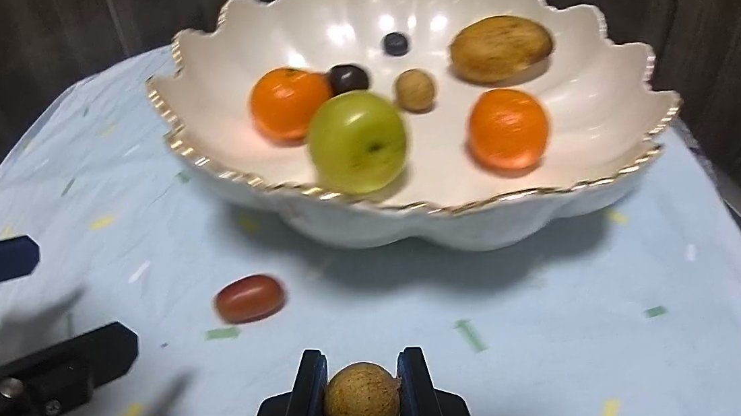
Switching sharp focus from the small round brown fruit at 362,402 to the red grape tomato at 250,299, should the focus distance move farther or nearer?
farther

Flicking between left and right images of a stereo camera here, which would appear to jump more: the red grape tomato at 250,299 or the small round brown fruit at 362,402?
the small round brown fruit

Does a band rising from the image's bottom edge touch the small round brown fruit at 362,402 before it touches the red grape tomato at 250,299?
yes

